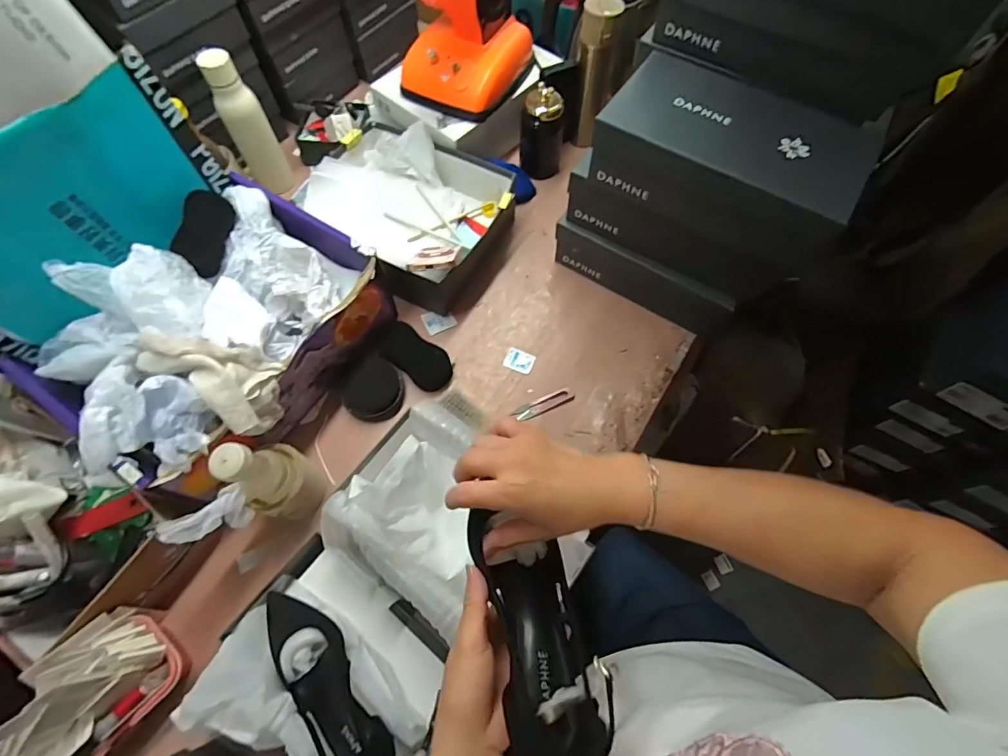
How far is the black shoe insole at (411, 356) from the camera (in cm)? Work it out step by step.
Opposite edges: (386, 329), (449, 383)
Real span ≈ 13.0 cm
Apparent span = √((449 - 386)² + (383 - 329)²) = 83 px
Focal length ≈ 470 px
Distance = focal length × real span / apparent span = 470 × 13.0 / 83 = 73.6 cm
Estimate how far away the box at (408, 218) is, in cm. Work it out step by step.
Opposite edges: (311, 170), (467, 286)
Real span ≈ 33.3 cm
Apparent span = √((467 - 311)² + (286 - 170)²) = 194 px
Distance = focal length × real span / apparent span = 470 × 33.3 / 194 = 80.7 cm
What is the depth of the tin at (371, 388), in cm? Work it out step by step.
Opposite edges: (396, 367), (353, 416)
Real span ≈ 9.8 cm
Apparent span = √((396 - 353)² + (416 - 367)²) = 65 px
Distance = focal length × real span / apparent span = 470 × 9.8 / 65 = 70.9 cm
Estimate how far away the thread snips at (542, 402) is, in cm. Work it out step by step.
Opposite edges: (514, 418), (571, 392)
Real span ≈ 9.5 cm
Apparent span = √((571 - 514)² + (418 - 392)²) = 63 px
Distance = focal length × real span / apparent span = 470 × 9.5 / 63 = 70.9 cm
